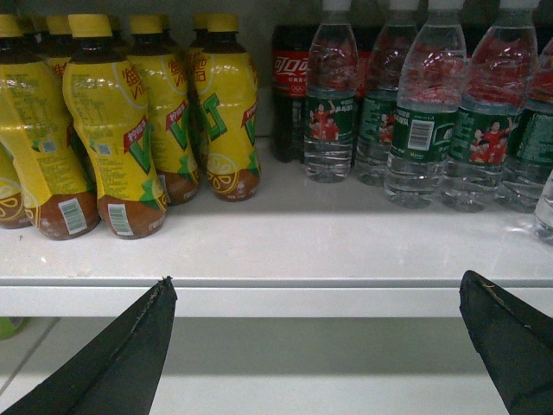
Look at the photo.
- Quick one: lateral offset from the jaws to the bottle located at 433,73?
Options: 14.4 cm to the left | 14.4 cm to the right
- 14.4 cm to the right
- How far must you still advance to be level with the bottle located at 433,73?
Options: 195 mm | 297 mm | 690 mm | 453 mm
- 297 mm
